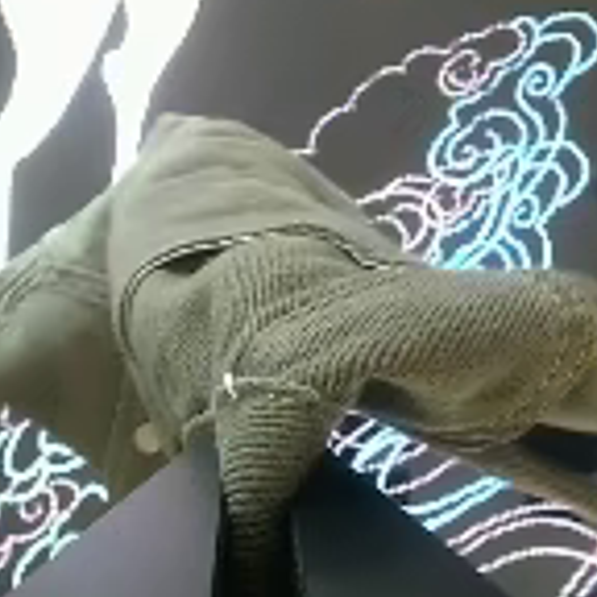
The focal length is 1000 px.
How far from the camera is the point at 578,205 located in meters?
0.532

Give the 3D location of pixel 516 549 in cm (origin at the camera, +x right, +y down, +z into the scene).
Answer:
(10.8, 12.6, 50.9)

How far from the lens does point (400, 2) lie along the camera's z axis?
0.554m

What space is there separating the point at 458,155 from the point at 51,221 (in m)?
0.225

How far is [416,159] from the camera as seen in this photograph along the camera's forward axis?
0.541m

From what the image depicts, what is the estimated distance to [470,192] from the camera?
53.6cm

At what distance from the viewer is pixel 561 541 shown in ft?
1.667

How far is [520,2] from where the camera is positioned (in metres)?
0.550

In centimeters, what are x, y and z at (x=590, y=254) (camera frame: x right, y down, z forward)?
(15.1, -2.3, 52.7)

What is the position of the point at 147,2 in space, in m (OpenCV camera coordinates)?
(-0.086, -0.170, 0.563)

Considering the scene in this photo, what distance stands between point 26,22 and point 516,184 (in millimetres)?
291

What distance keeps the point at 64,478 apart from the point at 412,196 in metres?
0.240

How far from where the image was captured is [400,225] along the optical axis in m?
0.536

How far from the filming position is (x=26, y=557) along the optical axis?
0.524 metres

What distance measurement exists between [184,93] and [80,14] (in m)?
0.079

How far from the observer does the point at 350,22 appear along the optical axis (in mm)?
554

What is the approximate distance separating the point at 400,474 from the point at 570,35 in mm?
252

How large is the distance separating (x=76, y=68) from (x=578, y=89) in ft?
0.907
